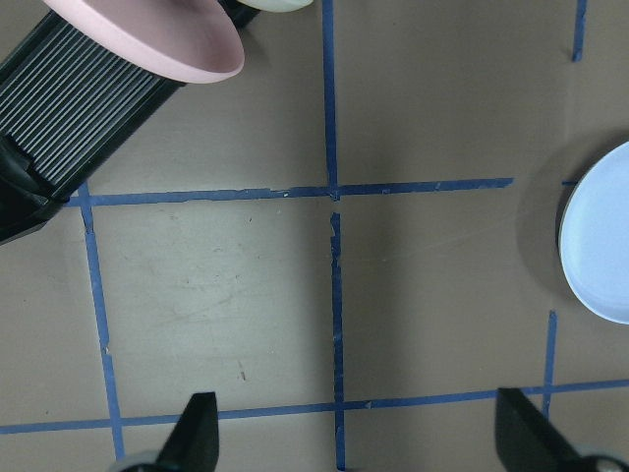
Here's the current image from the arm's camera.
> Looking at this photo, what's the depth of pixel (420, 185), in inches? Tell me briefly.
Pixel (420, 185) is at a depth of 18.2 in.
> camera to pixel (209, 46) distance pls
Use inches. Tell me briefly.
The camera is separated from pixel (209, 46) by 13.8 in.
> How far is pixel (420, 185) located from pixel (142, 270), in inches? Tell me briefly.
Between pixel (420, 185) and pixel (142, 270), the distance is 11.5 in.
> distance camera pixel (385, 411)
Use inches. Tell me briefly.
The depth of pixel (385, 411) is 20.3 in.
